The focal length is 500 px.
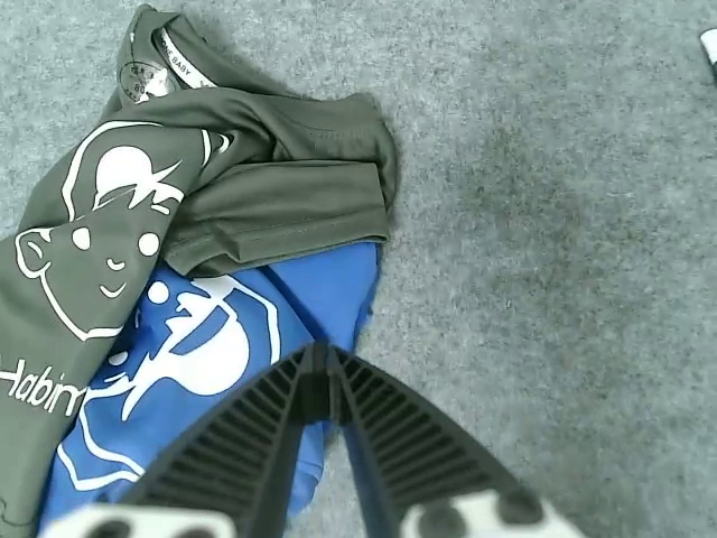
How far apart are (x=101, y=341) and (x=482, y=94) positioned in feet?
0.769

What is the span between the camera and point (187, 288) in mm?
240

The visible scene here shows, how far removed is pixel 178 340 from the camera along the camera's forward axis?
8.69 inches

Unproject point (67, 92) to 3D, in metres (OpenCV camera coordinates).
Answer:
(-0.179, -0.110, 0.313)

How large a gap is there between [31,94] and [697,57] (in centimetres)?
39.1

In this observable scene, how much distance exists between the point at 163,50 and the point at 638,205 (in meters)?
0.269

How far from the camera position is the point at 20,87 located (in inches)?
12.47

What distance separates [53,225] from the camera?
28.5cm

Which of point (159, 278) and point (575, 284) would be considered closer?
point (159, 278)

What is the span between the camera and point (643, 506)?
10.25 inches

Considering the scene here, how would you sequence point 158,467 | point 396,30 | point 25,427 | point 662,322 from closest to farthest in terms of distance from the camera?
point 158,467
point 25,427
point 662,322
point 396,30

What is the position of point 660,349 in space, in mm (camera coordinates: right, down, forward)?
(158, 41, 265)

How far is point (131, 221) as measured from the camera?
0.244m

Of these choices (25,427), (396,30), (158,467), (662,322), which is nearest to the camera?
(158,467)

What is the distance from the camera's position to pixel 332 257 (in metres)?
0.261

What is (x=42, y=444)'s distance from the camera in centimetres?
22.1

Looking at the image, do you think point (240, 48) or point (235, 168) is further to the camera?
point (240, 48)

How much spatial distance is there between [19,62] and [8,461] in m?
0.242

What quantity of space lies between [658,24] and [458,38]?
0.109 m

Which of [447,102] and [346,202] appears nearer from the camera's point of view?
[346,202]

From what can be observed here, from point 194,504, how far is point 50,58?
0.335 m

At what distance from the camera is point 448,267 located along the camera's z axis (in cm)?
28.0

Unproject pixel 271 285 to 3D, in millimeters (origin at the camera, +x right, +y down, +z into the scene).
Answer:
(-43, 8, 256)
